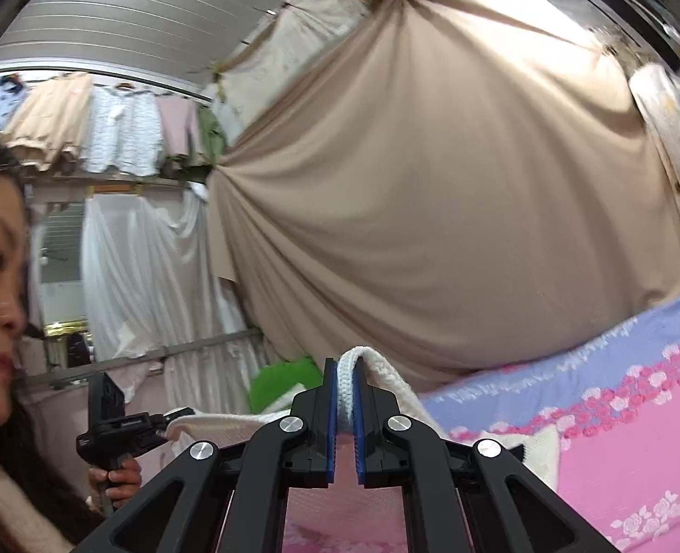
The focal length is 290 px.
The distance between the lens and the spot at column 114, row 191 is 37 inches.
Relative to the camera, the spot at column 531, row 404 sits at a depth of 17 inches.
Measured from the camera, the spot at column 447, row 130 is 25 inches away.
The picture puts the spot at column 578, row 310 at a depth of 19 inches.
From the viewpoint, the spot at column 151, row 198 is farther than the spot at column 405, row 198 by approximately 14 inches.
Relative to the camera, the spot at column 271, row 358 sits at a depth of 46 inches.
